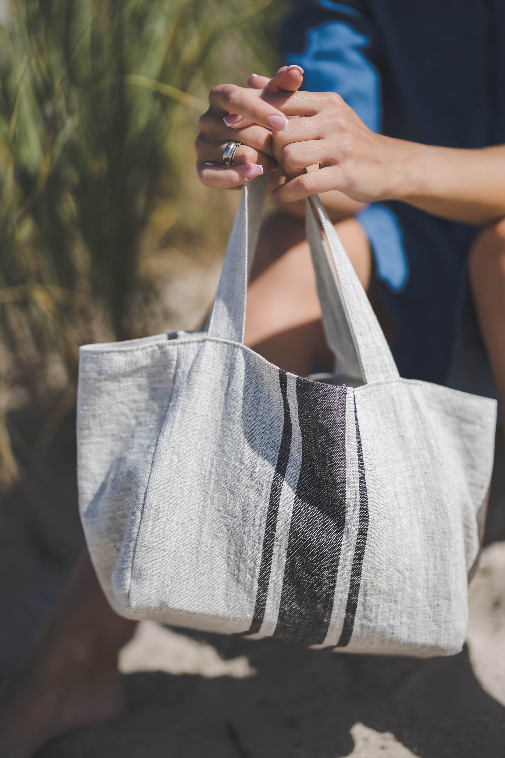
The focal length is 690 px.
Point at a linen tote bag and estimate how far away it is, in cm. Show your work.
Position in the image: (282, 477)
Edge pixels: (82, 382), (472, 564)
Size in the image = √((472 - 82)² + (564 - 382)²) = 430 px
Actual size ≈ 33.0 cm
Depth = focal length × actual size / size in the image = 690 × 33.0 / 430 = 53.0 cm
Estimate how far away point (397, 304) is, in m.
0.75
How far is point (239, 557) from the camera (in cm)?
52.0
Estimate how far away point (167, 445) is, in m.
0.53
